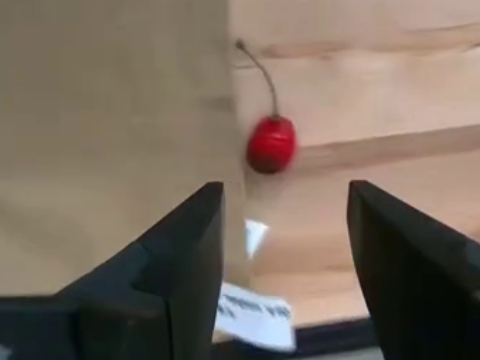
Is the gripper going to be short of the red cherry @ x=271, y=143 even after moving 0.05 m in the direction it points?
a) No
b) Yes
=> b
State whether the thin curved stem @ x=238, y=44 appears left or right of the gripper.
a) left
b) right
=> a
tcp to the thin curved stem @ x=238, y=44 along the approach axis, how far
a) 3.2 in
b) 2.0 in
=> a
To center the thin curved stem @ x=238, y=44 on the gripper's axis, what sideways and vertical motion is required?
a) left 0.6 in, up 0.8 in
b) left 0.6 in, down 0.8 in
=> a
